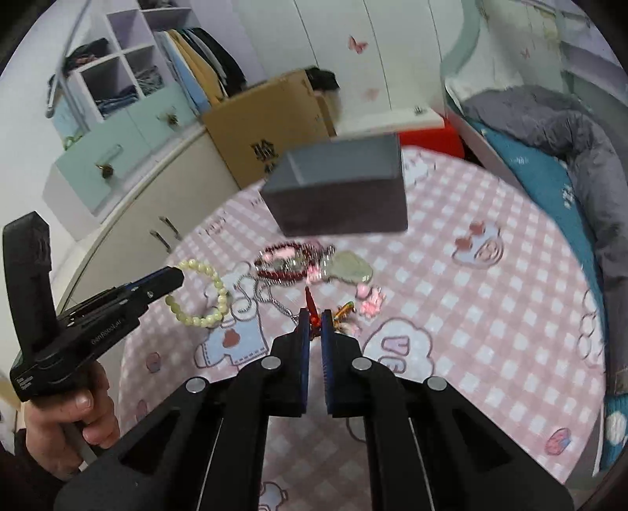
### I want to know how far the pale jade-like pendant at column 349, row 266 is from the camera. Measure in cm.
Roughly 22 cm.

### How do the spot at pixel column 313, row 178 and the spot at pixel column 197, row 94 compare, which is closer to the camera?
The spot at pixel column 313, row 178 is the nearer one.

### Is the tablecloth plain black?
No, it is pink and white checked with cartoon pictures.

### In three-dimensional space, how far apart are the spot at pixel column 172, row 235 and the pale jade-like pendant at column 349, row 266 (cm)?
My estimate is 77 cm.

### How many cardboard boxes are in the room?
There is one cardboard box.

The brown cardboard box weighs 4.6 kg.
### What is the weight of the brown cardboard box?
4.6 kg

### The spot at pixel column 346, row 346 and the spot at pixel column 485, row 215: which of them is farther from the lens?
The spot at pixel column 485, row 215, I'd say.

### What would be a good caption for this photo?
Robot gripper reaching for jewelry on a table

